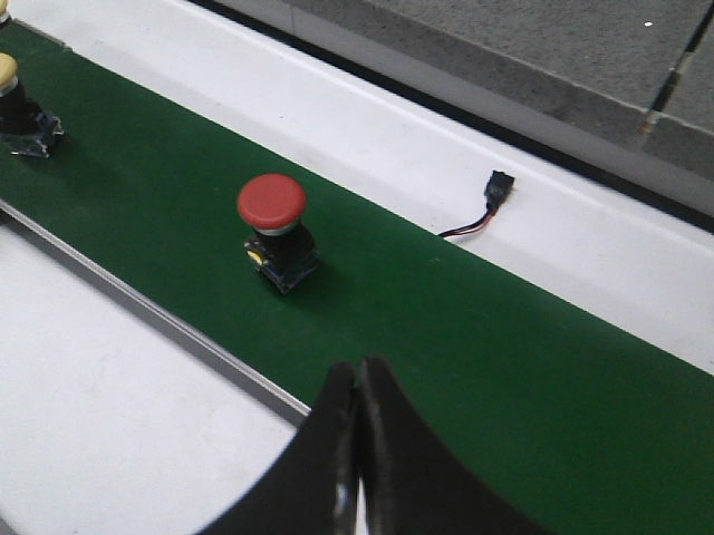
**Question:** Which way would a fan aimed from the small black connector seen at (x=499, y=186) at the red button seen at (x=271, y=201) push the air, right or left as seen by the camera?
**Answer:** Left.

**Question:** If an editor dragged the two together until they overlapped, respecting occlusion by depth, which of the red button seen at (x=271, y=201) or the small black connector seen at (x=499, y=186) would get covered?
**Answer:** The small black connector.

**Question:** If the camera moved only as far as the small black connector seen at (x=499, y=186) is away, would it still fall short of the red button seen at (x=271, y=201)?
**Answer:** No.

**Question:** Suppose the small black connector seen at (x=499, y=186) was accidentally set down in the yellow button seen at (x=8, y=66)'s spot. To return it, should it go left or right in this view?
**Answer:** Right.

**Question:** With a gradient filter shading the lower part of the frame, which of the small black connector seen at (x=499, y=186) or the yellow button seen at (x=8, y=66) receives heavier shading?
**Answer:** The small black connector.

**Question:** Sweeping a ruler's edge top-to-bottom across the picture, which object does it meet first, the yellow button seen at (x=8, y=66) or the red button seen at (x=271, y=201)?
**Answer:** The yellow button.

